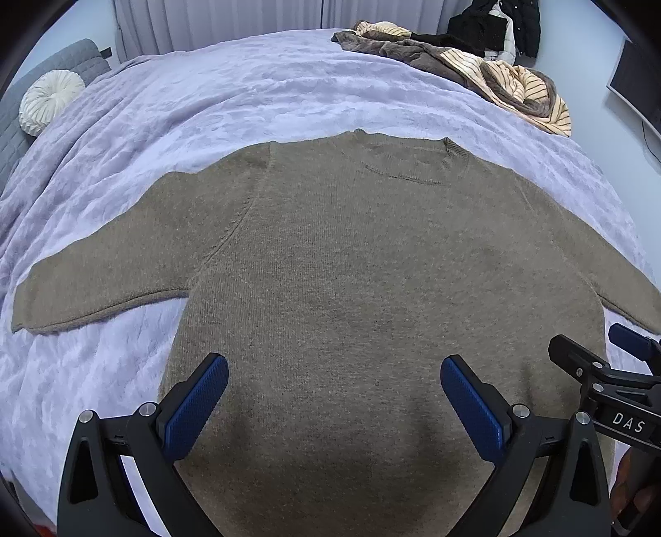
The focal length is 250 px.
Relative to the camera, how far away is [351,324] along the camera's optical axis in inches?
6.78

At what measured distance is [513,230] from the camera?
224 mm

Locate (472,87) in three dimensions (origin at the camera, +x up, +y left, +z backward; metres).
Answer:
(0.454, -0.325, -0.397)

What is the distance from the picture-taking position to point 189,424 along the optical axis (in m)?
0.071

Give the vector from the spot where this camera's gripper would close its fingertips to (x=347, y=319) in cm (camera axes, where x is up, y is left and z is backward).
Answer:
(1.0, -1.0, -4.4)

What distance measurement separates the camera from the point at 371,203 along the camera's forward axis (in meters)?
0.227

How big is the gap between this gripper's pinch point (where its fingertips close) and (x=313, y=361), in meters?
0.035

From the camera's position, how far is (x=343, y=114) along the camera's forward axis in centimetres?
30.6

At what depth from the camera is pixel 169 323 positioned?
0.176 metres

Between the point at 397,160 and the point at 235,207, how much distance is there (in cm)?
18.4

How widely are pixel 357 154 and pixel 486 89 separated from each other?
45.5 cm

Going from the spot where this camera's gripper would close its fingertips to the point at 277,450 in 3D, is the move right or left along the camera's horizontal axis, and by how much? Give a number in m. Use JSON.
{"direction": "left", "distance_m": 0.033}

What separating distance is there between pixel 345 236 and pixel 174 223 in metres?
0.171

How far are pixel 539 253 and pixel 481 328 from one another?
0.457 ft

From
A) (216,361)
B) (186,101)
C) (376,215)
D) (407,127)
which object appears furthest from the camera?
(186,101)

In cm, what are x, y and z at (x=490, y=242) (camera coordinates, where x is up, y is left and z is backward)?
(3.9, -15.4, -21.3)

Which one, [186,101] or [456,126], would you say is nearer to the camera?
[456,126]

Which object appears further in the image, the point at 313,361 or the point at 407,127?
the point at 407,127

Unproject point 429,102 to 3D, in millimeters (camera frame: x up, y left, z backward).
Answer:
(307, -164, -333)

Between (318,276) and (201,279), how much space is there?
0.095m

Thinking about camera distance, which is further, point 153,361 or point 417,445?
point 153,361

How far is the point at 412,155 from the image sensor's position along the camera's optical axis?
0.883 feet

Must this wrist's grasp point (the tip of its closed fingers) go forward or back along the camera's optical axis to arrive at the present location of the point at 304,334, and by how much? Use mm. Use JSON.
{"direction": "forward", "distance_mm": 38}

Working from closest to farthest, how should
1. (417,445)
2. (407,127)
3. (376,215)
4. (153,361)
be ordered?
(417,445)
(153,361)
(376,215)
(407,127)

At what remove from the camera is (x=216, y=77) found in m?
0.445

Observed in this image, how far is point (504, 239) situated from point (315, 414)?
23.7cm

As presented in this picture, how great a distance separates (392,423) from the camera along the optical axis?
0.453ft
